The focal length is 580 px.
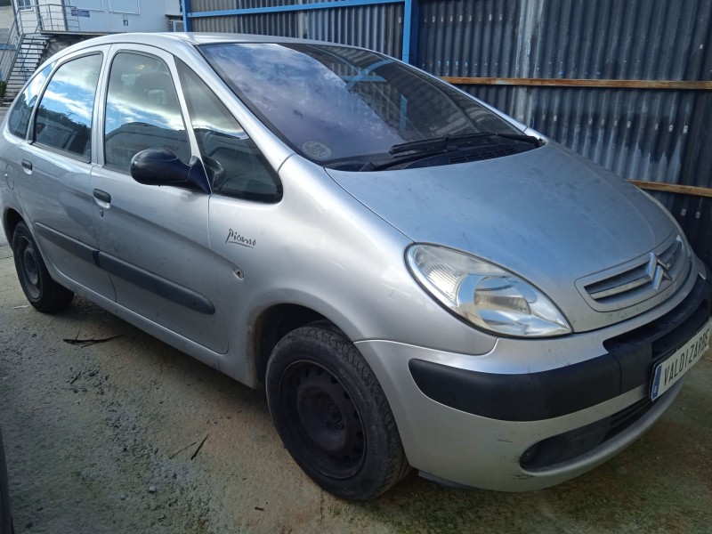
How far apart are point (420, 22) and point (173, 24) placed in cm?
2925

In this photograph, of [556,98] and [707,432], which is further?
[556,98]

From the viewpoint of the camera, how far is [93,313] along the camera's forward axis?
158 inches

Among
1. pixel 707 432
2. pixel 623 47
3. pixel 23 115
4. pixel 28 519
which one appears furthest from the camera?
pixel 623 47

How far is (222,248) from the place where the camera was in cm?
227

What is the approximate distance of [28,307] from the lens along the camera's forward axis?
4137mm

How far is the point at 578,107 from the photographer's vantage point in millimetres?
4762

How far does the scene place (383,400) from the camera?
74.3 inches

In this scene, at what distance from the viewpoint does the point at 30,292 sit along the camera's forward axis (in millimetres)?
4035

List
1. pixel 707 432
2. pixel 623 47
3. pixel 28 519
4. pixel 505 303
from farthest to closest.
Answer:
pixel 623 47 > pixel 707 432 > pixel 28 519 > pixel 505 303

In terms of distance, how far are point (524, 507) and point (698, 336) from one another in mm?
897

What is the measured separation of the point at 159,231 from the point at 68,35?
27830 mm

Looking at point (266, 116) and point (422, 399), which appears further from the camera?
point (266, 116)

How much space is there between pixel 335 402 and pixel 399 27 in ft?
15.9

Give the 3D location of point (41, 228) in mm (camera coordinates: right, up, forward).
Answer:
(-1885, 232, 3479)

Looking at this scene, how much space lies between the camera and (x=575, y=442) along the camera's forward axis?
5.95 ft

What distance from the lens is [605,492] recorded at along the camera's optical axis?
89.6 inches

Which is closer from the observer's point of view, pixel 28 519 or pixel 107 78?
pixel 28 519

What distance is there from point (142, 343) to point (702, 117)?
4.17 meters

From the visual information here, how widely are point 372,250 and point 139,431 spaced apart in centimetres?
159

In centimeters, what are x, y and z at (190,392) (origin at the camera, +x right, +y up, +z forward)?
(-86, -66, 302)

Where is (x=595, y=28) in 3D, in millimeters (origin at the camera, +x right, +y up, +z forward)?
(1901, 1887, 4602)

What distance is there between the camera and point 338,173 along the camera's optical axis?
207 centimetres
